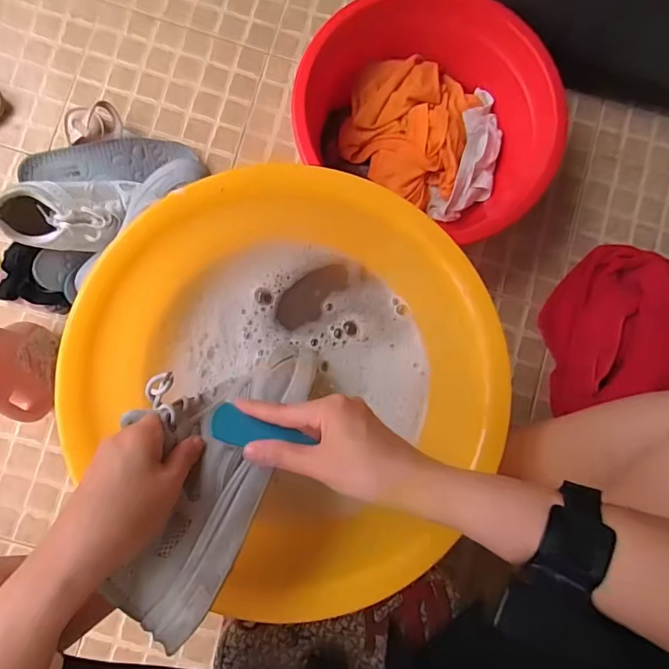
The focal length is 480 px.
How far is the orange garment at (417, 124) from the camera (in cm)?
79.0
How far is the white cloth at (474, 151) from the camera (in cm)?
77.9
